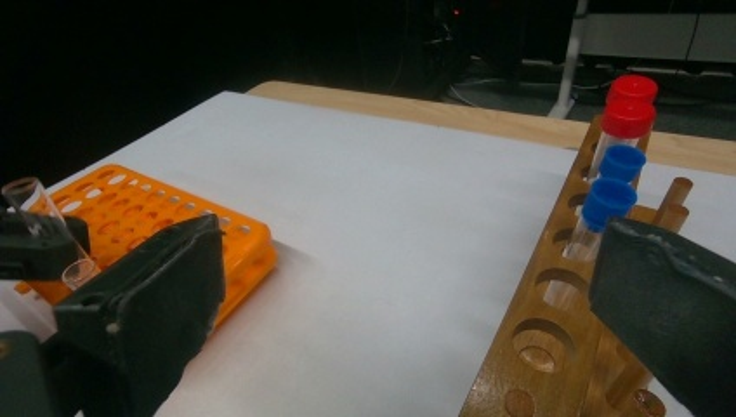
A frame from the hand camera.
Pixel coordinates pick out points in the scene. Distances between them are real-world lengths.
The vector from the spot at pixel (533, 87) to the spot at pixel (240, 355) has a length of 199.2 cm.
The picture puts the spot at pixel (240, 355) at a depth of 25.7 cm.
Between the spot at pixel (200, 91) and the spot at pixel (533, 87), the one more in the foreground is the spot at pixel (200, 91).
